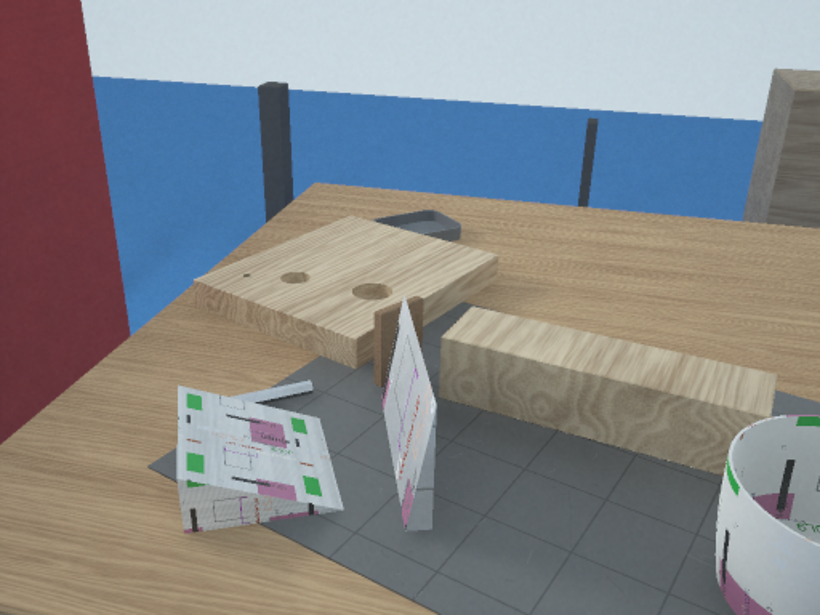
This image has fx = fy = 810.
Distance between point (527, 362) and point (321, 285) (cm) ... 20.1
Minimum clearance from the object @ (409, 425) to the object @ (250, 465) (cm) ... 3.0
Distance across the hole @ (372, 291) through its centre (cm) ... 3.1
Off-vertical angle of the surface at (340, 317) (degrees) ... 90
